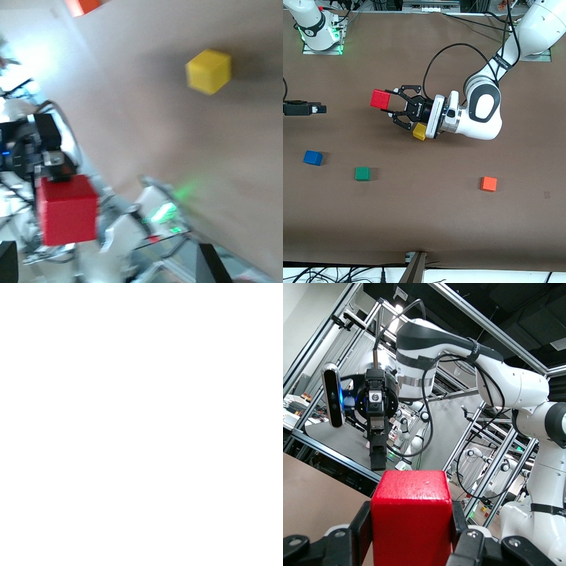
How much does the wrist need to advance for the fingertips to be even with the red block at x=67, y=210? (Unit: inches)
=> 5.4 in
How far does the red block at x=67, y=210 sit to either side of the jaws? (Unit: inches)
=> Left 2.0 in
